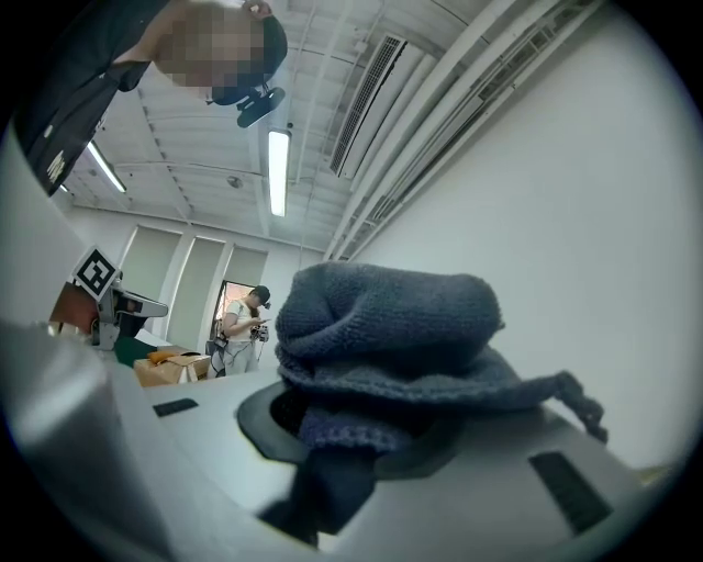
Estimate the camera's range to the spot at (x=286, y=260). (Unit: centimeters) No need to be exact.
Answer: From where the picture was taken, the spot at (x=286, y=260) is about 291 cm away.
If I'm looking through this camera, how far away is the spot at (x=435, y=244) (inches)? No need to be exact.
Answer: The z-distance from the camera to the spot at (x=435, y=244) is 45 in.
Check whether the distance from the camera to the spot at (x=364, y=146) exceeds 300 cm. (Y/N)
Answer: N
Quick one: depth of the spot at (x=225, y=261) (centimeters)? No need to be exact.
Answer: In camera coordinates, the spot at (x=225, y=261) has a depth of 255 cm.
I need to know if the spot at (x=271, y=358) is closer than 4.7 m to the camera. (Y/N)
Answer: Y
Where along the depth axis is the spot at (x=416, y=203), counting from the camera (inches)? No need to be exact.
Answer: Measured from the camera, the spot at (x=416, y=203) is 57 in away.
